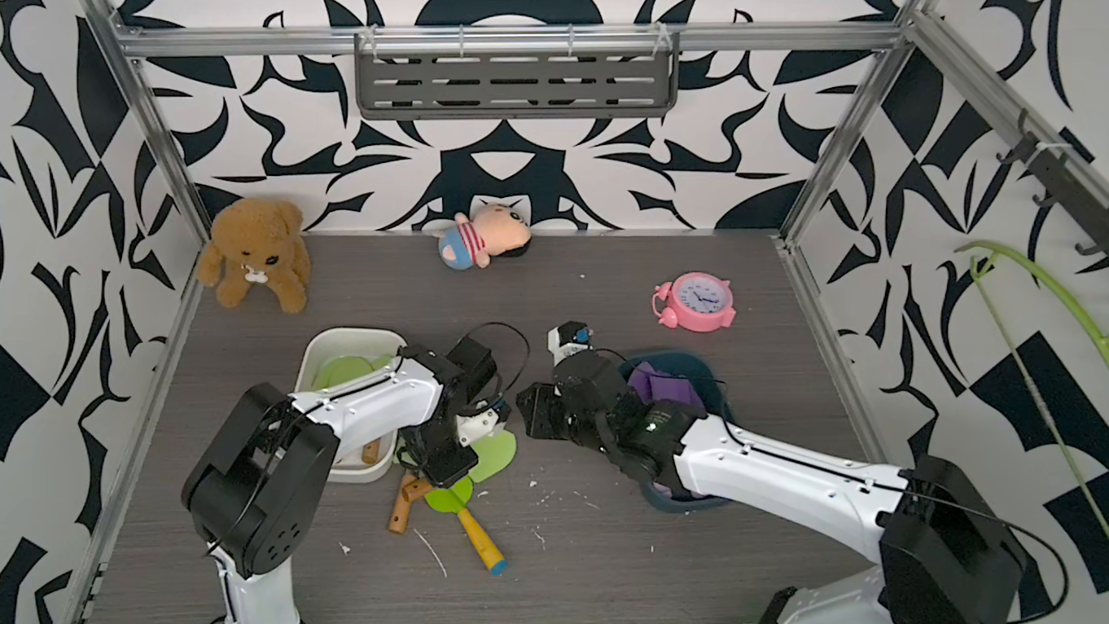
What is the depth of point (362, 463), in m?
0.548
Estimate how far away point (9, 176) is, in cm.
75.1
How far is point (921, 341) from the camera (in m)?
0.928
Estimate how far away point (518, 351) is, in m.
0.783
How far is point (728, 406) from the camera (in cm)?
91.6
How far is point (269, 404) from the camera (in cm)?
50.4
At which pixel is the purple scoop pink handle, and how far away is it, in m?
(646, 384), 0.957 m
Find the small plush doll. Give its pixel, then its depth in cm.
(497, 230), 113.4 cm
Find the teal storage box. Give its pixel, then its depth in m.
(713, 396), 0.958 m
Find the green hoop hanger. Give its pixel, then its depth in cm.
(978, 263), 80.2 cm
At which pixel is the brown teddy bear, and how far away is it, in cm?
(256, 240), 97.1 cm
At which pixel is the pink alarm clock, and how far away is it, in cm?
(695, 300), 109.7 cm
